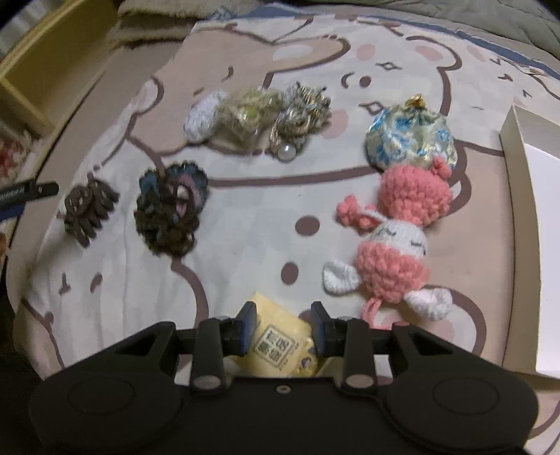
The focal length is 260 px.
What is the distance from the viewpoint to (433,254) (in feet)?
0.64

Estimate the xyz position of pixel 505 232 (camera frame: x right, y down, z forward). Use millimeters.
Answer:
(207, -9, 181)

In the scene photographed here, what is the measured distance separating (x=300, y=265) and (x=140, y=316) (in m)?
0.17

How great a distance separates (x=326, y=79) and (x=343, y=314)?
0.971 feet

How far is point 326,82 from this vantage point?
297mm

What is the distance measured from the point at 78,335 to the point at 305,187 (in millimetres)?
312

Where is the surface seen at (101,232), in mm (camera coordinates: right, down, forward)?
(-243, -13, 281)

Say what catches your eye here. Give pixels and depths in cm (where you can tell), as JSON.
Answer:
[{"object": "white box", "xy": [532, 210]}, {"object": "cartoon blanket", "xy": [245, 245], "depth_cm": 23.2}, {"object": "pink crochet doll", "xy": [396, 242], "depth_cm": 16.2}, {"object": "yellow packet", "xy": [280, 343]}, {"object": "blue-gold brocade pouch", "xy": [410, 137], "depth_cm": 20.8}, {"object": "dark crochet scrunchie", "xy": [172, 207], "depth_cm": 23.3}]

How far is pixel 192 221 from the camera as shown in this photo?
0.811 feet

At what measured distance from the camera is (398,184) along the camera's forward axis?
17.9cm

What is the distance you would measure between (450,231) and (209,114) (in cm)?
29.1

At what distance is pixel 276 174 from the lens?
256mm

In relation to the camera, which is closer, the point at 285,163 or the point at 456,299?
the point at 456,299

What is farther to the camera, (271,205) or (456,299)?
(271,205)

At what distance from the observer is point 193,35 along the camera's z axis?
15.63 inches

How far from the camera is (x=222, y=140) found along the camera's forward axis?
0.968 ft

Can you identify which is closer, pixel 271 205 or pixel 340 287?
pixel 340 287

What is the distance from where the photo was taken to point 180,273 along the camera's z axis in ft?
0.78
